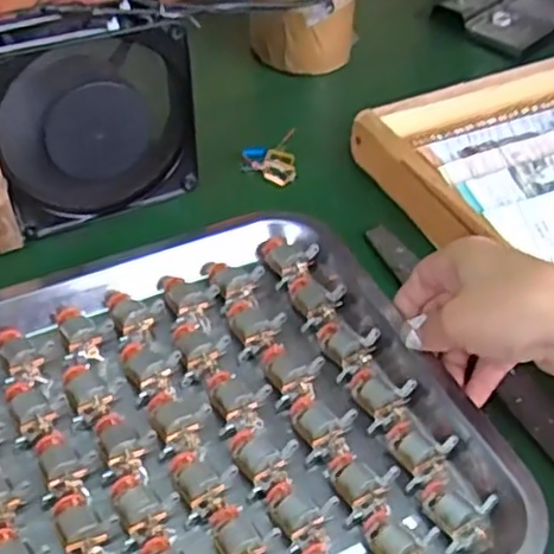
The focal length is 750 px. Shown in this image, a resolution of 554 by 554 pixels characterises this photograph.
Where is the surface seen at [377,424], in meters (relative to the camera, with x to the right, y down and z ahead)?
(0.051, 0.075, 0.372)

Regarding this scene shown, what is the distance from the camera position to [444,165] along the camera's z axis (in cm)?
49.7

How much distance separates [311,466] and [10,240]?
9.31 inches

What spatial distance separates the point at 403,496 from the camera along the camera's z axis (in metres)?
0.35

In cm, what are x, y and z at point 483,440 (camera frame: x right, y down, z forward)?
(10.0, 7.9, 35.3)

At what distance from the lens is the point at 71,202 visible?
1.600 feet

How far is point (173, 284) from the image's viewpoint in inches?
17.15

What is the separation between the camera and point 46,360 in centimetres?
39.9

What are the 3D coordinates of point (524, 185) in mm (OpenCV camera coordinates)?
(161, -59, 482)

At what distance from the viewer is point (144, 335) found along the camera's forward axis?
0.41 metres

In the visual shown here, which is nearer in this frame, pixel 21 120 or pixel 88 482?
pixel 88 482

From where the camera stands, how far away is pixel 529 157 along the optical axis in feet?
1.65

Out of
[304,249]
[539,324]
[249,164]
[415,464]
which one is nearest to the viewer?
[539,324]

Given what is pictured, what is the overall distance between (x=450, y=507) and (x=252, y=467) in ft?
0.31

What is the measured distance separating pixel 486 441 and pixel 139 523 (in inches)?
6.59

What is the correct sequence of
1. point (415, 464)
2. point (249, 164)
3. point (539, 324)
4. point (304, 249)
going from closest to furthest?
1. point (539, 324)
2. point (415, 464)
3. point (304, 249)
4. point (249, 164)

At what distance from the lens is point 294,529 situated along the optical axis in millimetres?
325

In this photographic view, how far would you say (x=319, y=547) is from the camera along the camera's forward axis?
12.57 inches

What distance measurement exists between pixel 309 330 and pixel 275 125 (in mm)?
320

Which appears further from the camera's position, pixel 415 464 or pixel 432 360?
pixel 432 360

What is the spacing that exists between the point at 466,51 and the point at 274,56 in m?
0.18

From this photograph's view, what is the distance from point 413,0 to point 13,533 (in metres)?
0.74

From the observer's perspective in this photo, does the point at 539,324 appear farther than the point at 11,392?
No
